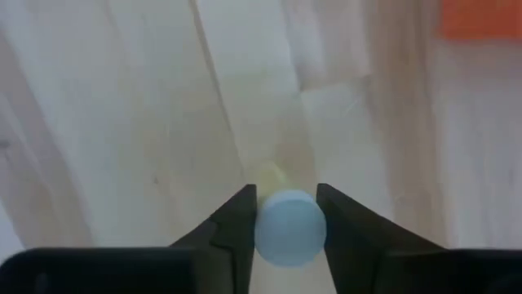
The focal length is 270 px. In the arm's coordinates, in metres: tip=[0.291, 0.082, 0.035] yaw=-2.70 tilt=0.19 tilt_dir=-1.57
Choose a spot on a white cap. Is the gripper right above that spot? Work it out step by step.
White cap: pixel (290, 227)
Going straight down, the gripper lands at: (287, 193)
Offset right in the picture ≈ -0.003 m
Offset up in the picture ≈ -0.004 m
Picture right, in the arm's axes = (cos(yaw), sin(yaw)) = (cos(-2.70), sin(-2.70)) = (-0.904, -0.427)
Picture up, in the arm's axes = (-sin(yaw), cos(yaw)) = (0.427, -0.904)
Move = offset right × picture right + offset up × picture up = -0.003 × (-0.904, -0.427) + (-0.004) × (0.427, -0.904) = (0.001, 0.005) m
Goal = tip + move = (0.291, 0.082) + (0.001, 0.005) = (0.292, 0.087) m
Length of the move = √(0.001² + 0.005²) = 0.005 m
Lined up (within 0.02 m)? 0.005 < 0.02, so yes
